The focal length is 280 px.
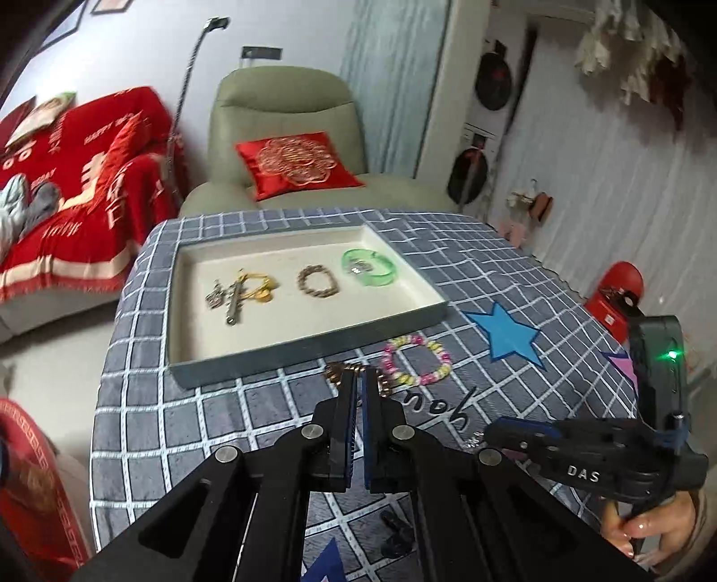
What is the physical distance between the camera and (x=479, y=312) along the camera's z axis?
0.357m

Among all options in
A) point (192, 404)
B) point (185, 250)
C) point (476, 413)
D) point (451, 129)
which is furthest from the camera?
point (451, 129)

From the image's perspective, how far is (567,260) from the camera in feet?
6.097

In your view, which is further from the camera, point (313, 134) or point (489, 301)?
point (313, 134)

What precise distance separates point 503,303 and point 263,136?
1170 mm

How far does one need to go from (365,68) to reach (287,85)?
1.675 ft

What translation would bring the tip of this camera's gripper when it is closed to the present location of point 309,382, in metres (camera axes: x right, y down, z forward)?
(-0.045, 0.032, 0.102)

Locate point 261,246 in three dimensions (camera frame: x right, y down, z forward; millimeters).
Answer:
(-143, -86, 371)

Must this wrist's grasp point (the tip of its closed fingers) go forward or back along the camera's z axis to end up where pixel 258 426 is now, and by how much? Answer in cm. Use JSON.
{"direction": "forward", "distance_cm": 6.0}

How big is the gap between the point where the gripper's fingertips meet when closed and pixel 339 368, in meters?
0.117

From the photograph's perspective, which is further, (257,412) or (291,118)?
(291,118)

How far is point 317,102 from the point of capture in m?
1.090

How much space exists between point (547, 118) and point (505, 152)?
56.8cm

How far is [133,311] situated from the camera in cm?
24.2

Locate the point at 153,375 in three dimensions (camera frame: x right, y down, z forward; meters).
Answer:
(-0.195, 0.065, 0.199)

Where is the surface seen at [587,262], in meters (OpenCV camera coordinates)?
(1.855, -0.361, 1.693)

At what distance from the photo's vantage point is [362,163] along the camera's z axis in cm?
132.7

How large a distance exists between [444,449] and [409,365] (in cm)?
19.8

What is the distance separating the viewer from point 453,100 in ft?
3.547

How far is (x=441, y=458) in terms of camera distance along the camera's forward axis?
0.219 feet

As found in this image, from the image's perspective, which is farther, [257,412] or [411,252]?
[411,252]

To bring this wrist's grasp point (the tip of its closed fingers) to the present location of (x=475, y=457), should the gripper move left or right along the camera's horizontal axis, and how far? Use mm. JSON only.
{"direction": "right", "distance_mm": 33}

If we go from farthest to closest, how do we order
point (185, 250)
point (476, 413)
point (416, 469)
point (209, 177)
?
point (209, 177) → point (185, 250) → point (476, 413) → point (416, 469)

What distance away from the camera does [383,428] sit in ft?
0.277

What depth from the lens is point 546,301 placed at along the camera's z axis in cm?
40.8

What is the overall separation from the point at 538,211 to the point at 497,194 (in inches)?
20.36

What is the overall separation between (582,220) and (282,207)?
2.228 meters
